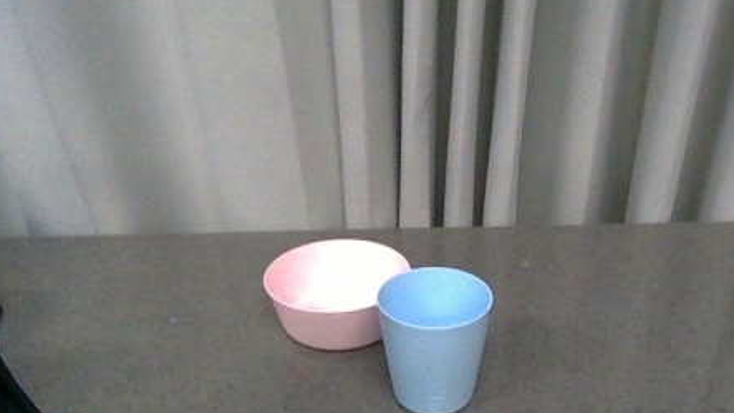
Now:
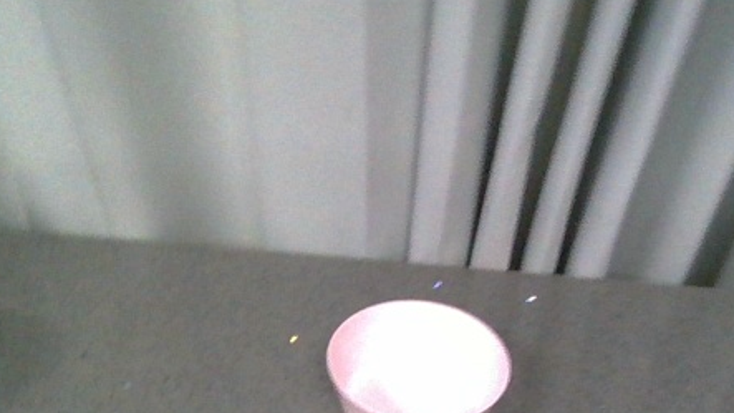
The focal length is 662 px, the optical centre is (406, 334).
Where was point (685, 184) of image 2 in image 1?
[566, 135]
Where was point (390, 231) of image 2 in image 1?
[327, 204]
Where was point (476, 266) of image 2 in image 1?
[404, 225]
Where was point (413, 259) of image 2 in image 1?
[350, 226]
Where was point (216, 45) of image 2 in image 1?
[165, 60]
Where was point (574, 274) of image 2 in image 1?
[488, 224]
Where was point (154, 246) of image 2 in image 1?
[133, 237]
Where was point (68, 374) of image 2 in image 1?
[62, 324]
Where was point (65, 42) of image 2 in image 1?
[46, 70]
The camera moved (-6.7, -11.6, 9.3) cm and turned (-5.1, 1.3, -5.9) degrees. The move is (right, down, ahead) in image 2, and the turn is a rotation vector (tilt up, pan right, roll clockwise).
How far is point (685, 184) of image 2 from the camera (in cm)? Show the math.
Match in image 1: (566, 135)
Lens distortion: small
Corrected for the turn = (566, 135) rotated by (5.1, -1.3, 5.9) degrees = (578, 88)
Parallax in x = 578 - 685 = -107 px
Pixels from centre = 578 - 406 = 172 px
Depth = (focal length · move right - pixels from centre · move ahead) / parallax = (662 · (-6.7) - 172 · 9.3) / (-107) = (-4435.4 - 1599.6) / (-107) = -6035 / (-107) = 56.4 cm
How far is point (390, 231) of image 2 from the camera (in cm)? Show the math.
Match in image 1: (327, 204)
Lens distortion: small
Corrected for the turn = (327, 204) rotated by (5.1, -1.3, 5.9) degrees = (327, 133)
Parallax in y = 133 - 231 = -98 px
Pixels from centre = 133 - 334 = -201 px
Depth = (focal length · move down - pixels from centre · move ahead) / parallax = (662 · (-11.6) - (-201) · 9.3) / (-98) = (-7679.2 - (-1869.3)) / (-98) = -5809.9 / (-98) = 59.3 cm
